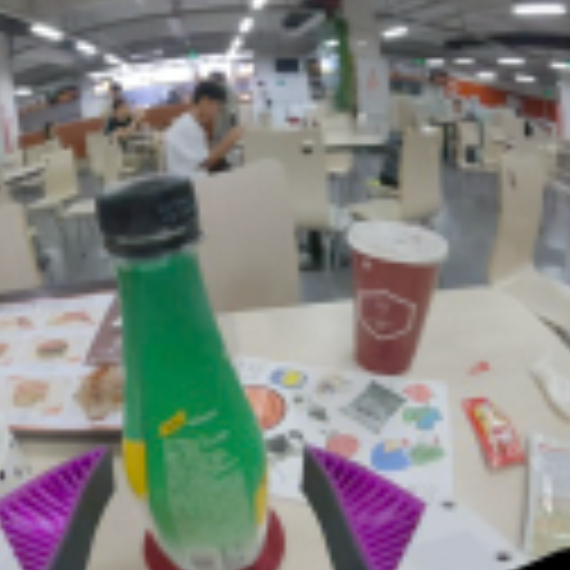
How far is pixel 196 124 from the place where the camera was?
221.6 centimetres

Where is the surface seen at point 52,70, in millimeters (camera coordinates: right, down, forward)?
(-4291, -4355, 5886)

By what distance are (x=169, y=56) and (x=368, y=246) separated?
7.99m

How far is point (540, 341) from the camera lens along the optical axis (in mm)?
398

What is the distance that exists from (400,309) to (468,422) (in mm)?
116

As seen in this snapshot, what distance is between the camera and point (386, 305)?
32.2cm

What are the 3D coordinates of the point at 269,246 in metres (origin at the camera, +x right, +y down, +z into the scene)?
(-0.028, -0.072, 0.739)

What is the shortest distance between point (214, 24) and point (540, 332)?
311.42 inches

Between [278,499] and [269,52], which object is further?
[269,52]

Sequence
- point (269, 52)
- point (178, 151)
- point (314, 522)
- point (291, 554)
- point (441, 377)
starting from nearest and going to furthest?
1. point (291, 554)
2. point (314, 522)
3. point (441, 377)
4. point (178, 151)
5. point (269, 52)

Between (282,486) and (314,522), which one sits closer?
(314,522)

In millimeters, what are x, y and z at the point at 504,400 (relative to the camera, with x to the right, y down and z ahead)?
(213, 102, 318)

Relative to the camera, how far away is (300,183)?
1637mm

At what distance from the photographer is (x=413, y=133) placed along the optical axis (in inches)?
62.89

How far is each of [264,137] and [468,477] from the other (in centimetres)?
154.4

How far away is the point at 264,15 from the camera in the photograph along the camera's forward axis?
20.179 feet

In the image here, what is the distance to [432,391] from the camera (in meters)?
0.34

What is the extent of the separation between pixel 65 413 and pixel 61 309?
21.2cm

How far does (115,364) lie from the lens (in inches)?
14.12

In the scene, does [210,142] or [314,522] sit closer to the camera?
[314,522]

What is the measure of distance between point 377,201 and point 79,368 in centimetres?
197.6

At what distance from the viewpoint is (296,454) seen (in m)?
0.28

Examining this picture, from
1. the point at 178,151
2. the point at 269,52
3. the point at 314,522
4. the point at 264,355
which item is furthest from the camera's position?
the point at 269,52
